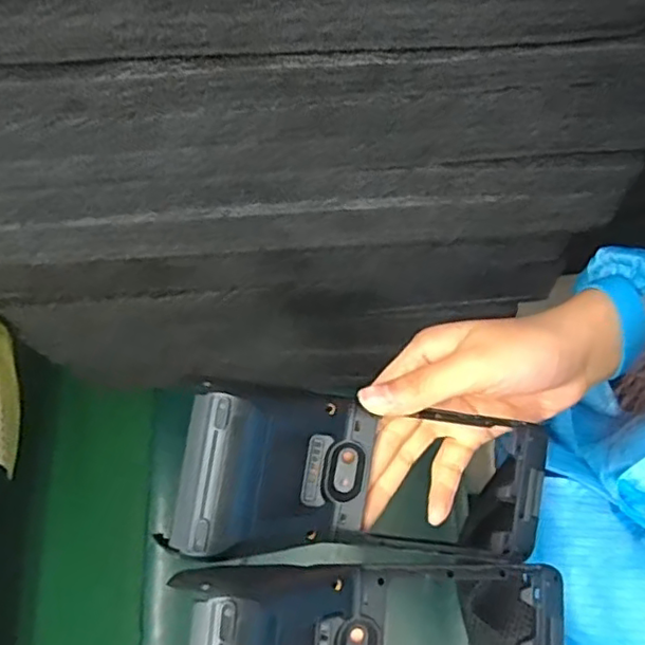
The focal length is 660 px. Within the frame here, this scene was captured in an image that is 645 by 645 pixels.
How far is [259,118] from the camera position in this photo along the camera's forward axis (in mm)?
315

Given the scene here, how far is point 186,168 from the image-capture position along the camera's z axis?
1.143 feet

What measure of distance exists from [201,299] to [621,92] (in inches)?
13.24

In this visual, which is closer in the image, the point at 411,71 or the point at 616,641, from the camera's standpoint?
the point at 411,71

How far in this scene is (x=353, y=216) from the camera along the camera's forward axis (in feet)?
1.26

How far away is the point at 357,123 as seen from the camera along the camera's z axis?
0.32 meters

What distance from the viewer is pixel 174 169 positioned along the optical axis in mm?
349

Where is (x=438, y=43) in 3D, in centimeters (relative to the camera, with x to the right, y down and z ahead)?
(5.1, -12.1, 27.8)

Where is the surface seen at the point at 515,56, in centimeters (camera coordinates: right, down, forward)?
(8.6, -11.8, 28.0)

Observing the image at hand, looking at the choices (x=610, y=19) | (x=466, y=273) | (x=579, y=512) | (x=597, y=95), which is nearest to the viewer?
(x=610, y=19)

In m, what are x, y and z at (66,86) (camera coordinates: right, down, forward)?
(-0.106, -0.100, 0.295)

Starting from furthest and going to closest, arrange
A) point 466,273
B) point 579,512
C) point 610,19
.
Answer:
point 466,273 > point 579,512 > point 610,19

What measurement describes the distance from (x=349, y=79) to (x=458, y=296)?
282 millimetres

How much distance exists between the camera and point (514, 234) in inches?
16.27

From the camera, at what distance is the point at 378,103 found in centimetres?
30.6

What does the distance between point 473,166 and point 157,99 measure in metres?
0.16

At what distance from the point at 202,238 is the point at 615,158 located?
0.798 ft

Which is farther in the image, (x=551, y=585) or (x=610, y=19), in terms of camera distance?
(x=551, y=585)

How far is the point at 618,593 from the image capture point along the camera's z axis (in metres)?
0.35

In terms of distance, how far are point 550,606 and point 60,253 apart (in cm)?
33.7

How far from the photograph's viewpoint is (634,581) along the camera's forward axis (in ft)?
1.14

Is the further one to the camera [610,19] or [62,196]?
[62,196]

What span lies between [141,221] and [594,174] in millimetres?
258
